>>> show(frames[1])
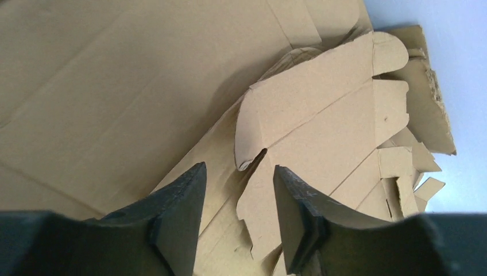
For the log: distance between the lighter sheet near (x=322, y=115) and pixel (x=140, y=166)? roughly 0.156 m
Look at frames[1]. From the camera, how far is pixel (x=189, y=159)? roughly 0.151 m
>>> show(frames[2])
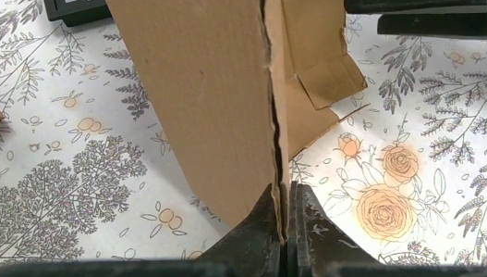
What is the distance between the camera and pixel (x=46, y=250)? roughly 0.264 m
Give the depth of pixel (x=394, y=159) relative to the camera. roughly 0.280 m
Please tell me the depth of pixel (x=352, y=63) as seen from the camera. roughly 0.311 m
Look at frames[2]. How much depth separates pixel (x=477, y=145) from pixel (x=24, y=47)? roughly 0.064 m
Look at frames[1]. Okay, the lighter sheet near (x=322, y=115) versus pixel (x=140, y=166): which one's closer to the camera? pixel (x=140, y=166)
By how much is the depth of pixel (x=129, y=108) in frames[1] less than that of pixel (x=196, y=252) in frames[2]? 0.127 m
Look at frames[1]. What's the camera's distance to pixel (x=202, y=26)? roughly 0.154 m
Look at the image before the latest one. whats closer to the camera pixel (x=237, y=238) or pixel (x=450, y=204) pixel (x=237, y=238)
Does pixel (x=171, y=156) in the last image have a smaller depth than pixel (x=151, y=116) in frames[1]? no
